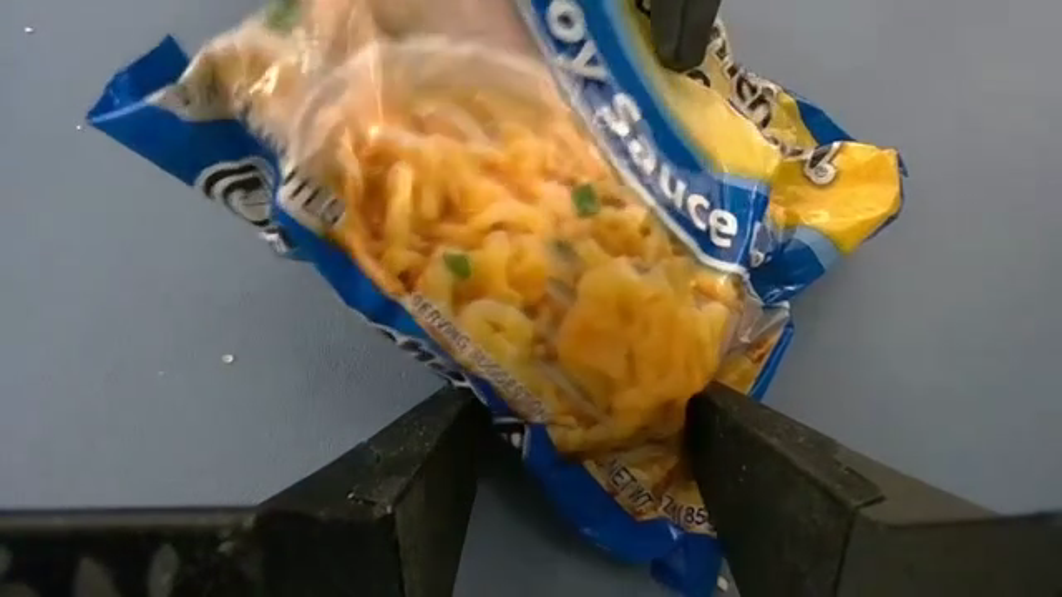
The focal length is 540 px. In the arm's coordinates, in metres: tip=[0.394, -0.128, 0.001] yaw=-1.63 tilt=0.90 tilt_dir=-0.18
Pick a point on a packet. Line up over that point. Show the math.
Packet: pixel (531, 284)
Spot straight below the gripper: (585, 396)
Error right in the image ≈ -0.015 m
Error up in the image ≈ 0.005 m
Image right, in the arm's axes = (cos(yaw), sin(yaw)) = (cos(-1.63), sin(-1.63)) = (-0.059, -0.998)
Image up, in the arm's axes = (-sin(yaw), cos(yaw)) = (0.998, -0.059)
Move = error right · image right + error up · image up = -0.015 · (-0.059, -0.998) + 0.005 · (0.998, -0.059) = (0.006, 0.015) m
Target = tip + move = (0.394, -0.128) + (0.006, 0.015) = (0.400, -0.113) m
Distance to move = √(0.006² + 0.015²) = 0.016 m
Lined up already (within 0.02 m)? 0.016 < 0.02, so yes
